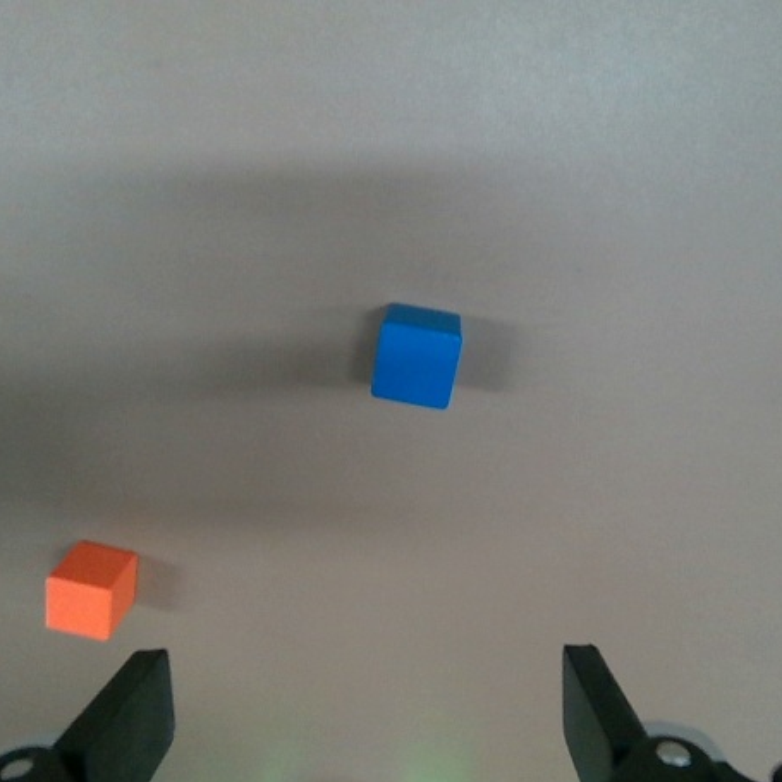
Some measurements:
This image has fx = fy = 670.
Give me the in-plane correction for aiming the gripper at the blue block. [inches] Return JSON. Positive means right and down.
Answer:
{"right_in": 0.7, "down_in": -3.0}
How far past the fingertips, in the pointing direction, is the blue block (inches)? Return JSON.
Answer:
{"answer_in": 9.8}
